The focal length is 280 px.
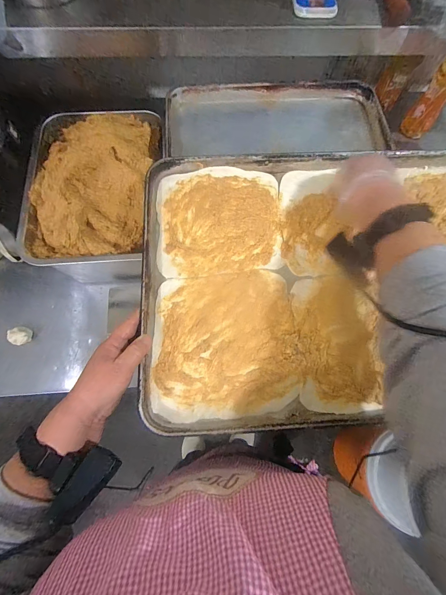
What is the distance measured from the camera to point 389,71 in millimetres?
679

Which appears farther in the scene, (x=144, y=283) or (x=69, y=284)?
(x=69, y=284)

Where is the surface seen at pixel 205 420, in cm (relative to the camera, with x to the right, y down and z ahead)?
(-2.1, 15.3, 35.1)

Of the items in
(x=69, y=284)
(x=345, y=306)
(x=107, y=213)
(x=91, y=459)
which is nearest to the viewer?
(x=91, y=459)

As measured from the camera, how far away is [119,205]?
1.753 feet

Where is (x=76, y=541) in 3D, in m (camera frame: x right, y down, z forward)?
(-0.131, 0.219, 0.255)

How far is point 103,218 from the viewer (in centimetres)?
52.3

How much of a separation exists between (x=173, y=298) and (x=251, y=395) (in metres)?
0.165

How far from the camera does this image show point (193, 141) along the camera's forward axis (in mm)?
525

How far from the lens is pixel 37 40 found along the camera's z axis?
0.506 metres

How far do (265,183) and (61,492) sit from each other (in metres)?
0.478

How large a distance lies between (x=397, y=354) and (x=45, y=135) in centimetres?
72.4

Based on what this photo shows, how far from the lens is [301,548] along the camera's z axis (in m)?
0.198

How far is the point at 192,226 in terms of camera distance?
1.411 ft

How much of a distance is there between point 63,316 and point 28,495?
731 mm

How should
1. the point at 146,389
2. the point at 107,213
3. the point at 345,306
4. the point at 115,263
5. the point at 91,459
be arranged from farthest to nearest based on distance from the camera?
1. the point at 115,263
2. the point at 107,213
3. the point at 345,306
4. the point at 146,389
5. the point at 91,459

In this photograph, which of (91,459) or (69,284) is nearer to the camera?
(91,459)

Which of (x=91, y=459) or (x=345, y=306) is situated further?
(x=345, y=306)

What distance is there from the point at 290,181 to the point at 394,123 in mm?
547

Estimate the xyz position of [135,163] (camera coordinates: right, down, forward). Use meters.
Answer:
(-0.164, -0.251, 0.534)

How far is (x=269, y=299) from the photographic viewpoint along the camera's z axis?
400 millimetres

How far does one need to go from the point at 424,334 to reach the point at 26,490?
402 millimetres

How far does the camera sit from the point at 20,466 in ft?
0.958
